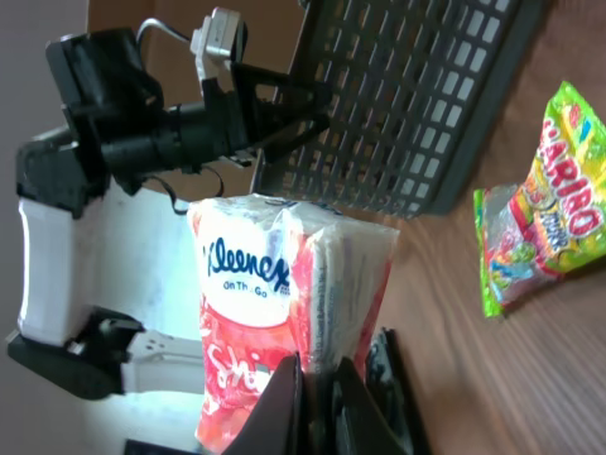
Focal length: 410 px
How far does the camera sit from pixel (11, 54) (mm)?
2565

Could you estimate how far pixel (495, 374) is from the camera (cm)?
37.7

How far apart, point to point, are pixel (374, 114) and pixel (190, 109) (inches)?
9.6

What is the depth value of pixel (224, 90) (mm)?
356

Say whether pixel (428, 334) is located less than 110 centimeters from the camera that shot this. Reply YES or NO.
YES

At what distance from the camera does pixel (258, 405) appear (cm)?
6.9

